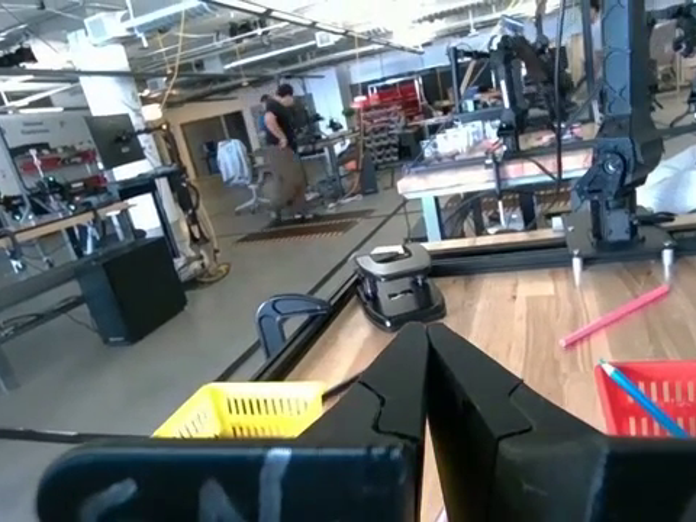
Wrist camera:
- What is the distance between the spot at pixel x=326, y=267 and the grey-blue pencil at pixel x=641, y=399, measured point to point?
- 3.54 meters
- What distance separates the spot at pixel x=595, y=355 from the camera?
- 0.40 meters
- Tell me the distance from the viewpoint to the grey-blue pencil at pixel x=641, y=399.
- 0.28 meters
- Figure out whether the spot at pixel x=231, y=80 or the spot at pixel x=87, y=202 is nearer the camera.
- the spot at pixel x=87, y=202
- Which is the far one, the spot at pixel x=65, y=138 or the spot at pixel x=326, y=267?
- the spot at pixel x=65, y=138
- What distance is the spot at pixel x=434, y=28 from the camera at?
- 4.59 meters
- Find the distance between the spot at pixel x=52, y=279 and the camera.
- 3.27 meters
